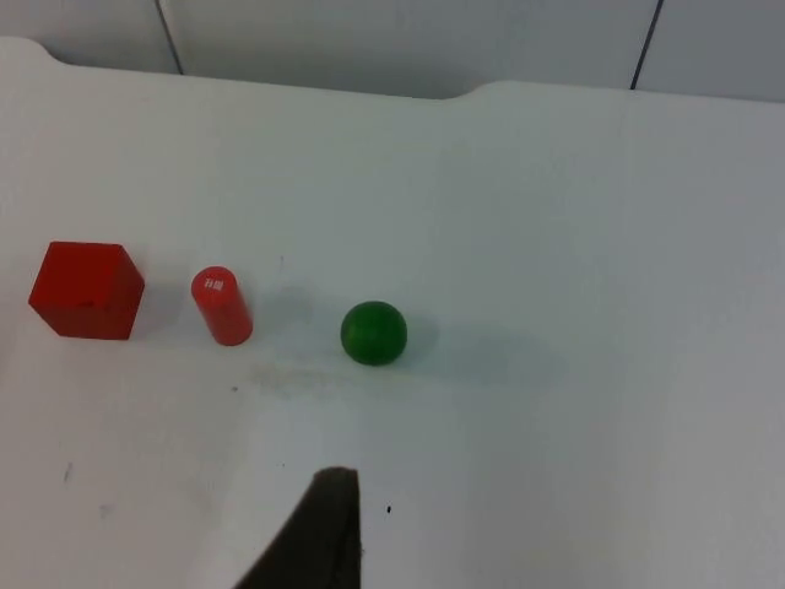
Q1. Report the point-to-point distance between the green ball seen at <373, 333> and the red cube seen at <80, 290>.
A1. 19.1 cm

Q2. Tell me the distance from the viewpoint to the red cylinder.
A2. 47.2 cm

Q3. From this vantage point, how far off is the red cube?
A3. 48.6 cm

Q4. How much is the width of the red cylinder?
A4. 2.8 cm

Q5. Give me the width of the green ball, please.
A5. 4.3 cm

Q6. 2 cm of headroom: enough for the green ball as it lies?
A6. no

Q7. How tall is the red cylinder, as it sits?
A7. 6.1 cm

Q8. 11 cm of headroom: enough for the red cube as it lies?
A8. yes

